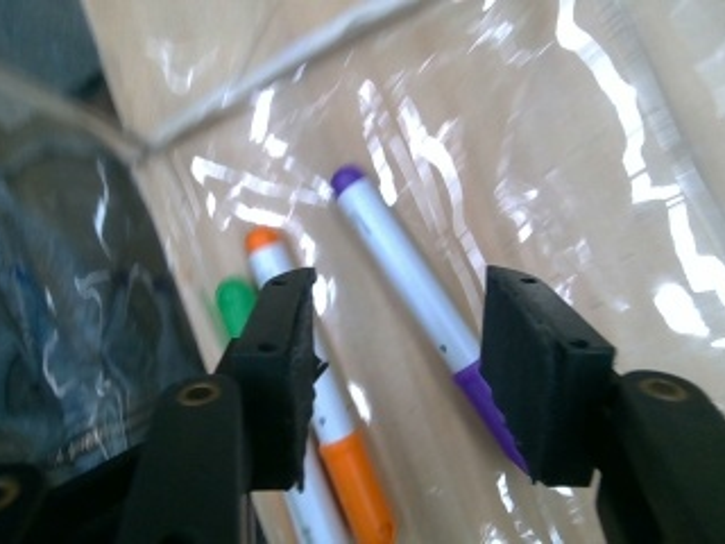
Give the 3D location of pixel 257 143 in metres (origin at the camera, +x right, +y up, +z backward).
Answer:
(-0.045, 0.054, -0.208)

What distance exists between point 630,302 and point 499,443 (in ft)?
0.240

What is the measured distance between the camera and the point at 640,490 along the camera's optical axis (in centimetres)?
6.0

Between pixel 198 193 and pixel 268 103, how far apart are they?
49 mm

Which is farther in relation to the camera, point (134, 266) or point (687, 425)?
point (134, 266)

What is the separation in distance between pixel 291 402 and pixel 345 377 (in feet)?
0.425

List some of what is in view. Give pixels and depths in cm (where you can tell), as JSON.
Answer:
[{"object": "orange marker", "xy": [340, 445], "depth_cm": 18.7}, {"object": "purple marker", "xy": [422, 309], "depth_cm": 18.6}, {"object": "green marker", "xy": [239, 307]}]

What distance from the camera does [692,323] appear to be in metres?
0.184

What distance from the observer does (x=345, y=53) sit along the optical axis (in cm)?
20.4

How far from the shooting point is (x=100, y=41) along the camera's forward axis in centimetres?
22.0

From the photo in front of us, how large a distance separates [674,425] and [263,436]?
5.6 cm

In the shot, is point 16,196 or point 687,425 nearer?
point 687,425

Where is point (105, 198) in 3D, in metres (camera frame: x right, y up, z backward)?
(-0.117, 0.034, -0.223)

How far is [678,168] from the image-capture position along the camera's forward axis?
186 mm

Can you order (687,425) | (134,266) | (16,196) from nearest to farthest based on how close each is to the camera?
(687,425) → (134,266) → (16,196)

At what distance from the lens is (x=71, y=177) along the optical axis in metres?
0.230

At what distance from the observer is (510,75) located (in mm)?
195

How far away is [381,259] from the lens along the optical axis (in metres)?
0.190
